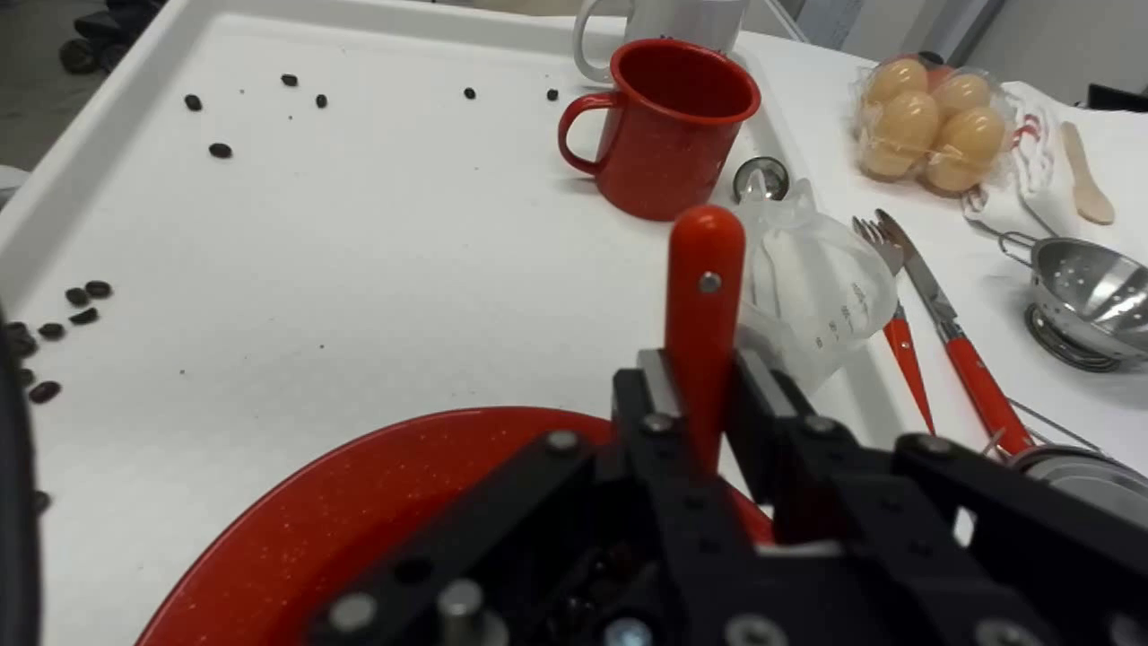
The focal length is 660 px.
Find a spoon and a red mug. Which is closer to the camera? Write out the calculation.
Spoon: at (706, 278), depth ≈ 15.1 cm
Red mug: at (669, 135), depth ≈ 36.7 cm
Compare the depths: 15.1 < 36.7
Closer to the camera: spoon
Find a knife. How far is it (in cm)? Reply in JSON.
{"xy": [978, 377], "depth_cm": 36.5}
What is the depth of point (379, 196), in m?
0.392
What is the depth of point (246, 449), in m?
0.280
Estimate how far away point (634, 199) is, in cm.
40.8
